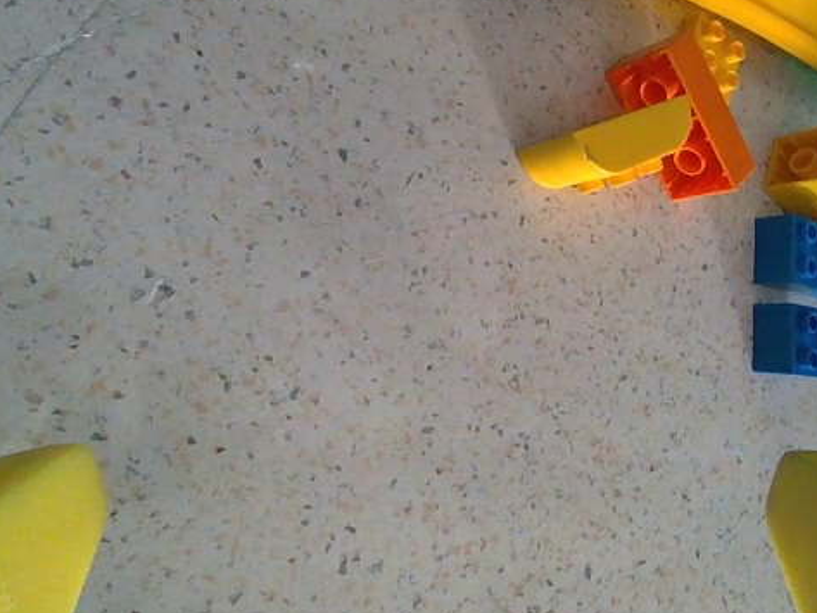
What's the distance from the claw tips to the blue lego at (802,254)? No need to be exact. Spell it out.
twenty-seven centimetres

How far is the orange lego at (695,64) from where the fingertips are? No need to be exact. Spell it out.
twenty-two centimetres

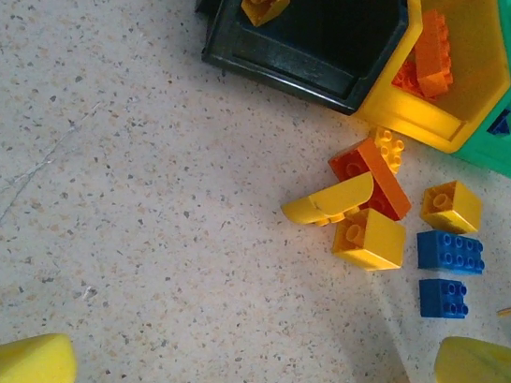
What's the distance from the claw tips to the yellow bin at (443,123)? No need to be exact. Spell it out.
twenty-nine centimetres

How far is the blue brick at (445,251) from where the fingertips are? No need to be exact. Spell it out.
twenty-seven centimetres

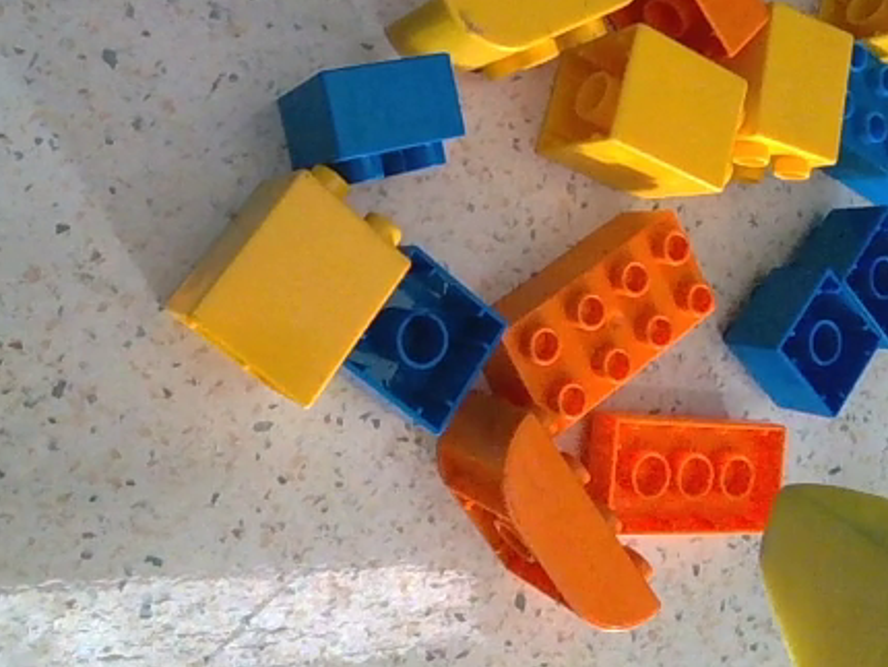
What's the distance from the claw tips to the orange brick at (624,292)? No need to be exact. Spell it out.
thirteen centimetres

How far is the yellow brick at (283,292) from where the fingertips are? No need to be exact. Spell it out.
seven centimetres

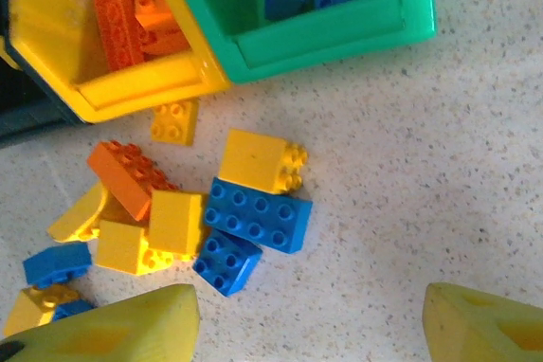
What's the distance from the claw tips to the blue brick at (270,220)? No need to be exact. Spell it out.
thirteen centimetres

How far is the larger orange brick at (127,172) from where the fingertips are? No need to be exact. Spell it out.
twenty centimetres

